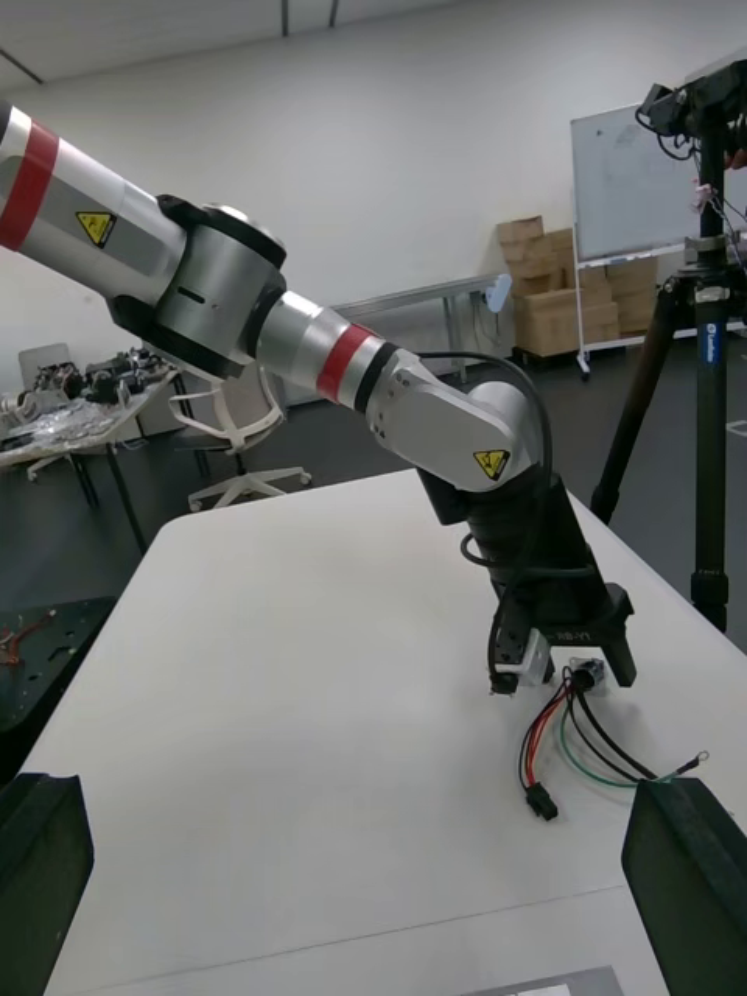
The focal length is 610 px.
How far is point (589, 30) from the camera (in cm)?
441.1
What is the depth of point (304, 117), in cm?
458.9
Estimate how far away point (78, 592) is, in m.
2.658
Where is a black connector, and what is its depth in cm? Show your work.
Location: (537, 797)
Opposite edges: (530, 786), (552, 819)
Size in pixels = √((552 - 530)² + (819 - 786)²) = 40 px
Actual size ≈ 2.8 cm
Distance = focal length × actual size / size in pixels = 610 × 2.8 / 40 = 42.7 cm
